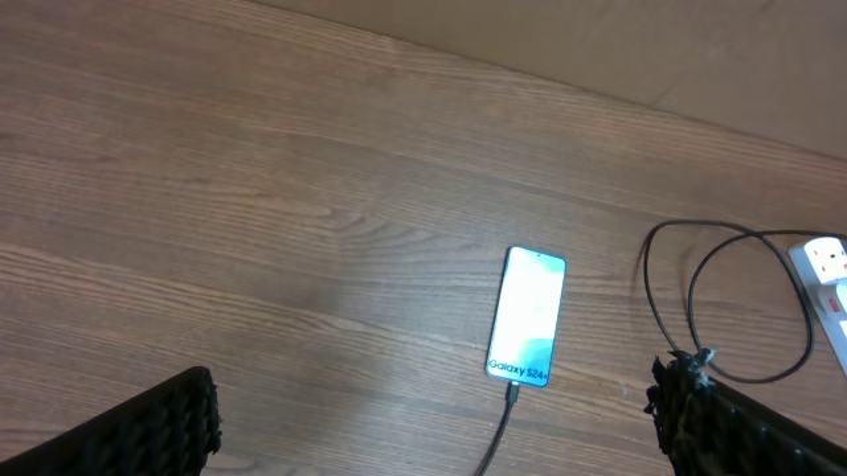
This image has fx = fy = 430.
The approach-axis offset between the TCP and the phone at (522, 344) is 32.8 cm.
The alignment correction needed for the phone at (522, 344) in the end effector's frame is 11.4 cm right and 26.1 cm down.
